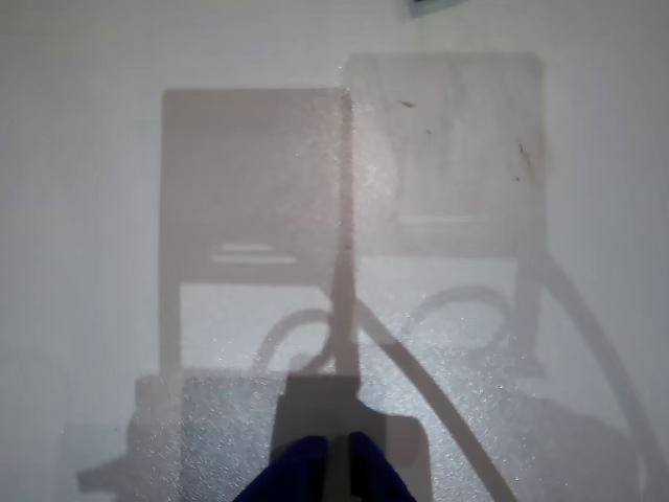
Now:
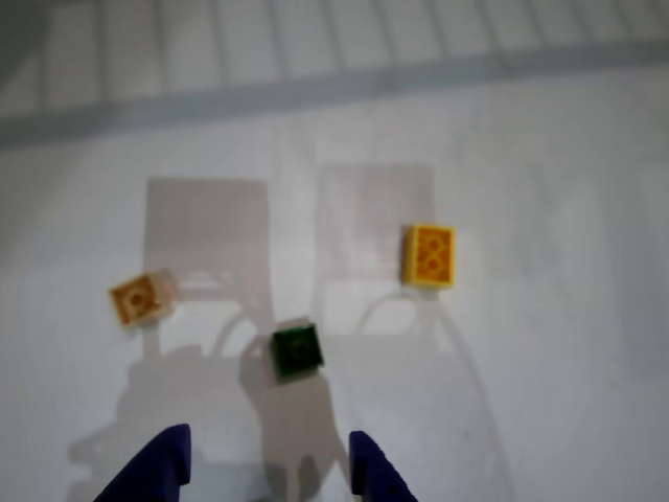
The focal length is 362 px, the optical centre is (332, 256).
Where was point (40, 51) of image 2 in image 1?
out of view
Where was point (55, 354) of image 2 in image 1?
[39, 26]
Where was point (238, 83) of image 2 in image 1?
out of view
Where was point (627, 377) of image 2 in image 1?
out of view
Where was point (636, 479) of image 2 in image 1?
out of view
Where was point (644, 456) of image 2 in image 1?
out of view
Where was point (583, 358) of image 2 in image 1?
out of view
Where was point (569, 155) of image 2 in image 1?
out of view
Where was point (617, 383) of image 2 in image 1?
out of view
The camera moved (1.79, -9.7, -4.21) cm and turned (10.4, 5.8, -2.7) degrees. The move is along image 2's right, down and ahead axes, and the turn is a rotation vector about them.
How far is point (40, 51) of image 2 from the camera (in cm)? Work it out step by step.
Match in image 1: out of view, so can't triangulate
Depth ~ 18.2 cm
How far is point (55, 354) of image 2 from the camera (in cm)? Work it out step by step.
Match in image 1: (39, 26)
Lens distortion: too large to triangulate
Depth ~ 15.3 cm
